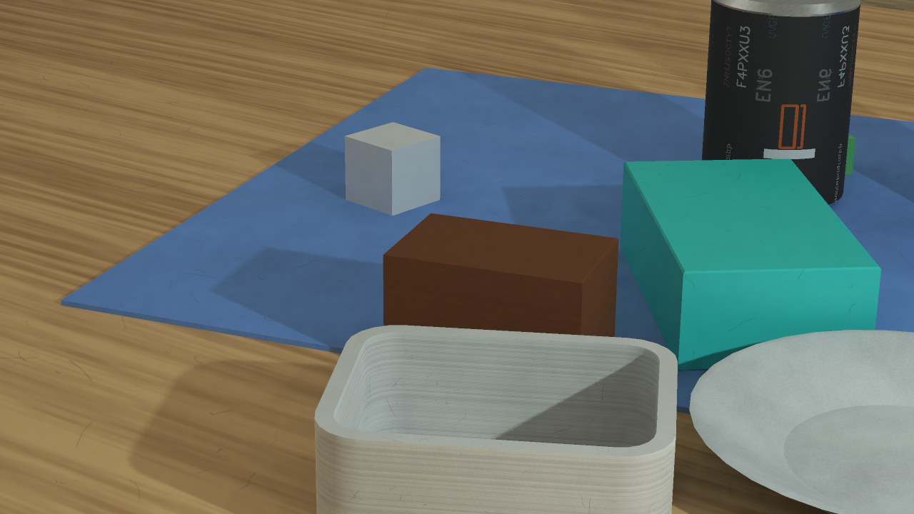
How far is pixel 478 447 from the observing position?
0.574 m

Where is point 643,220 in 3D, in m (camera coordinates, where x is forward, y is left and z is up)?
(0.800, -0.084, 0.016)

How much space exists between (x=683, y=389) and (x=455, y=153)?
1.045 ft

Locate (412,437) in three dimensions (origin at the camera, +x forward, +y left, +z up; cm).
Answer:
(57.9, 1.5, -5.9)

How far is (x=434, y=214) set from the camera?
0.754m

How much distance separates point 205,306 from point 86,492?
0.167 m

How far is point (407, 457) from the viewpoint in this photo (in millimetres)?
578

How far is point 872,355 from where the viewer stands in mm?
711

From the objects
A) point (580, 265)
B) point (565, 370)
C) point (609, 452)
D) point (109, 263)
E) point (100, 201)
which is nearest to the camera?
point (609, 452)

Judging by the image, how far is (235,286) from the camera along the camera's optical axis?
0.814 m

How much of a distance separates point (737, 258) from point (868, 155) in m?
0.303

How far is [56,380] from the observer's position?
72.6 cm

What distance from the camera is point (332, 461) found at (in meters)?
0.585

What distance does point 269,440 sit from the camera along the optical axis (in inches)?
26.65

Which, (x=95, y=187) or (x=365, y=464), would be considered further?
(x=95, y=187)

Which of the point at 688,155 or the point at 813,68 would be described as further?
the point at 688,155

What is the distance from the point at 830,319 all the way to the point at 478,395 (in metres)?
0.160
